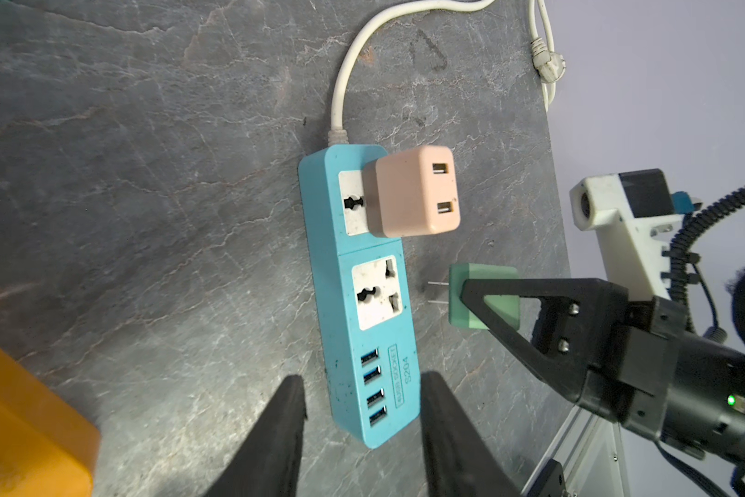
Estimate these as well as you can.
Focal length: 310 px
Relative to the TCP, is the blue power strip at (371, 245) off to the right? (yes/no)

Yes.

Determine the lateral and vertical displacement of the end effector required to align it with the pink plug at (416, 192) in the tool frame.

Right by 1.2 in, up by 1.2 in.

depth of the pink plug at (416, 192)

5.8 in.

